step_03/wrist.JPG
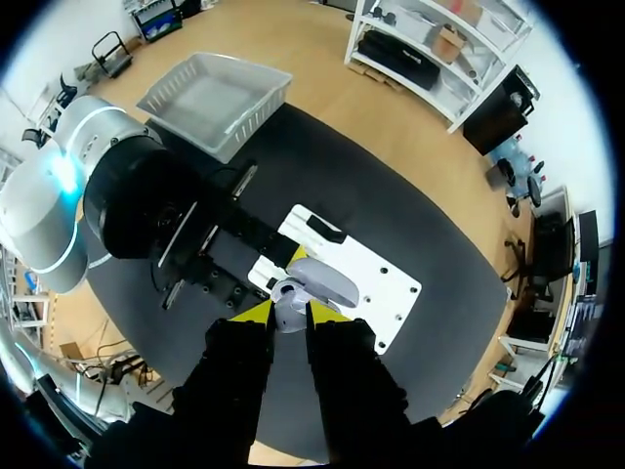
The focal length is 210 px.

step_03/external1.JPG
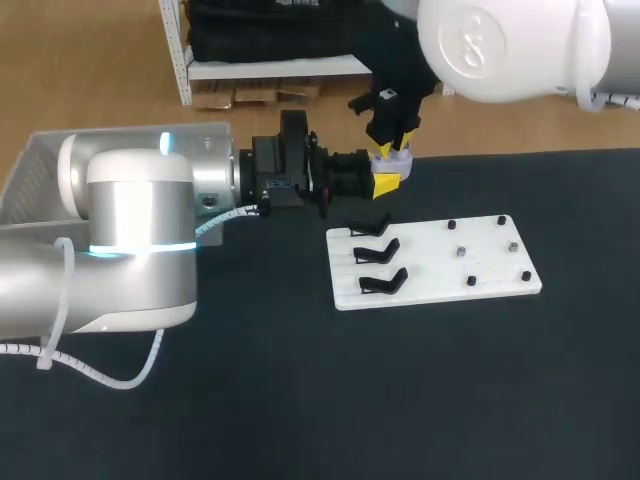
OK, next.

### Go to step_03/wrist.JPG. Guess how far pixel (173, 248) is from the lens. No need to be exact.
roughly 121 millimeters

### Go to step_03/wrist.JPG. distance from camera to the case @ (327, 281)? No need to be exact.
roughly 118 millimeters

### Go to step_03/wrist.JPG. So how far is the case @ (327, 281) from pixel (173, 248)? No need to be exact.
roughly 103 millimeters

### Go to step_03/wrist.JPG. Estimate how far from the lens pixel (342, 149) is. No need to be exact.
roughly 403 millimeters

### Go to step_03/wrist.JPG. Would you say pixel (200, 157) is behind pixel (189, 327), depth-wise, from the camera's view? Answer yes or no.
yes

